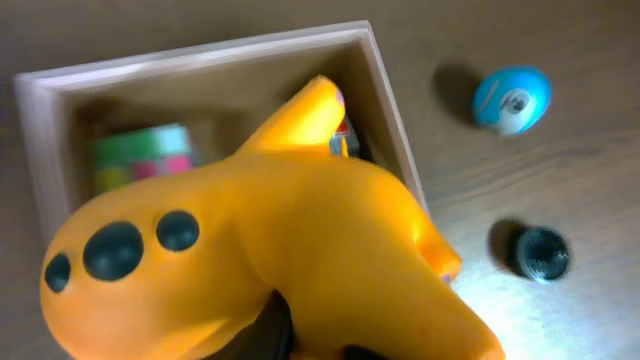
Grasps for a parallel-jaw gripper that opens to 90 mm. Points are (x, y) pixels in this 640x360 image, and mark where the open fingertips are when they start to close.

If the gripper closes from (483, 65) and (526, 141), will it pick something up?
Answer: Yes

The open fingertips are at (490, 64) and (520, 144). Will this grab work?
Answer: Yes

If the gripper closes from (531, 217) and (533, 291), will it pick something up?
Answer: Yes

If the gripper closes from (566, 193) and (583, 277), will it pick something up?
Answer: No

